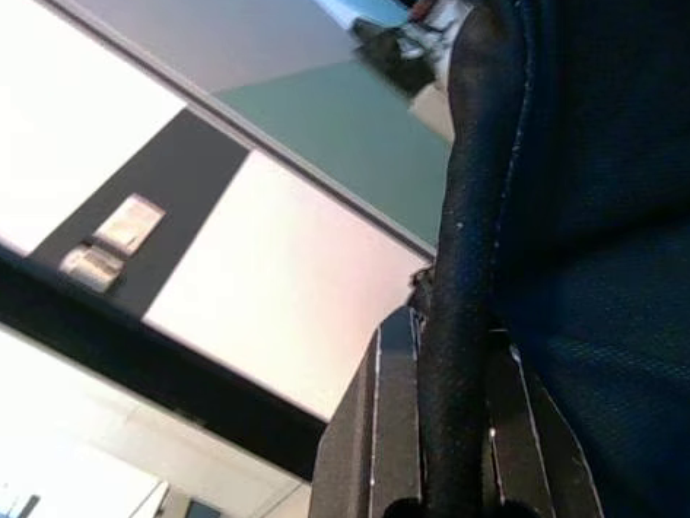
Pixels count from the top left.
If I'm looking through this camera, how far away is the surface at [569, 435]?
~70 mm
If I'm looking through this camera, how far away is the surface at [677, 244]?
~96 mm
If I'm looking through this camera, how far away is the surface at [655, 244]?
~96 mm
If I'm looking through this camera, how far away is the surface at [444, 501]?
~66 mm
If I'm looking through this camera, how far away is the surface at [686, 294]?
~93 mm
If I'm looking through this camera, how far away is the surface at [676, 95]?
~98 mm
